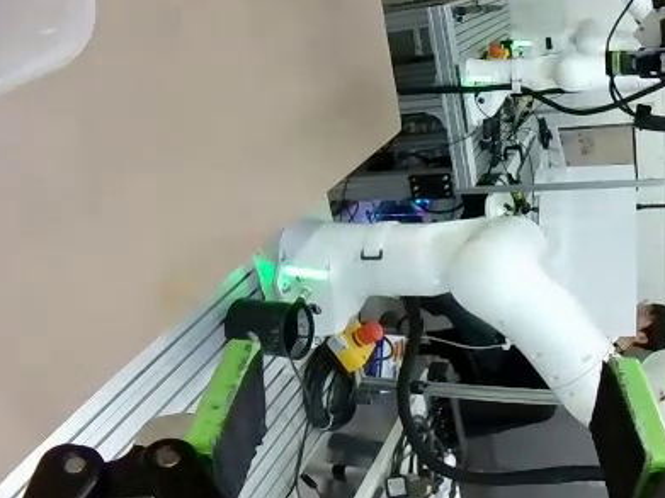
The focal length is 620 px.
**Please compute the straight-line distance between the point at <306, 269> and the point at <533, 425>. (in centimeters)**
Looks like 231.9 cm.

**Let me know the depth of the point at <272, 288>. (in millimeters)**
It's roughly 947 mm from the lens.

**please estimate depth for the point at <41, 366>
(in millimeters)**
It's roughly 443 mm from the lens.

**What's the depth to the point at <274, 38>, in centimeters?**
Maybe 71.1 cm.

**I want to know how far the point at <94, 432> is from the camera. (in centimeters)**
The camera is 65.9 cm from the point at <94, 432>.

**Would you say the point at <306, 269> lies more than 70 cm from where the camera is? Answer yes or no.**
yes

